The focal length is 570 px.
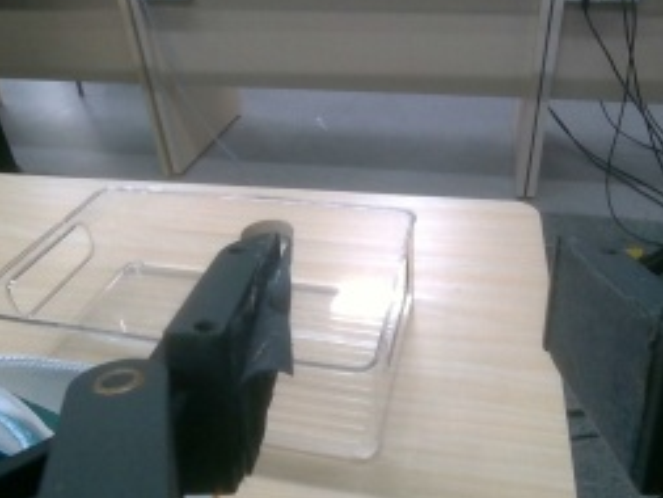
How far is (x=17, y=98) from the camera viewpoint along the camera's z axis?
8.763 feet

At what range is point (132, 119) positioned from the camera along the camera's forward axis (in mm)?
2398

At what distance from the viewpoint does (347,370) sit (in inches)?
11.50

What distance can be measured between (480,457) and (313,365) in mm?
118

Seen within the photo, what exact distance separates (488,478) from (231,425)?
0.924ft

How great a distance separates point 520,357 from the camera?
15.23 inches

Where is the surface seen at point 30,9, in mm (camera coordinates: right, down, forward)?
(-893, -714, 1724)

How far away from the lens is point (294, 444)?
13.63 inches

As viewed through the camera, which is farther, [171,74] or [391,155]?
[391,155]

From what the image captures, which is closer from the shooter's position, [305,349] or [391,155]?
[305,349]

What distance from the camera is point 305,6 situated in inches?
60.49

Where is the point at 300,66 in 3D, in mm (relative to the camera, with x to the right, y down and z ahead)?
(-89, -526, 1644)

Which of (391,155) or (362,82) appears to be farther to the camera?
(391,155)

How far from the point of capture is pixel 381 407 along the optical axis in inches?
13.89

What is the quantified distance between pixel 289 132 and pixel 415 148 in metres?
0.498

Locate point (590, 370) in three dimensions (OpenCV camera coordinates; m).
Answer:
(0.040, 0.019, 0.086)

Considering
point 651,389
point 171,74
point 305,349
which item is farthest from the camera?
point 171,74

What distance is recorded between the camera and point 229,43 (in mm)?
1648

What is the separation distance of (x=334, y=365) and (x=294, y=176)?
1.670 metres

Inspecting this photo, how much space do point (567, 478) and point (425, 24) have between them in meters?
1.397

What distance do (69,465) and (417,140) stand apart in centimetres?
212.0

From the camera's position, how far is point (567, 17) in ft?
4.596

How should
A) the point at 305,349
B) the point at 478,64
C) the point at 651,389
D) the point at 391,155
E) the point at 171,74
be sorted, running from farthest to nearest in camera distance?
the point at 391,155 > the point at 171,74 > the point at 478,64 > the point at 305,349 > the point at 651,389
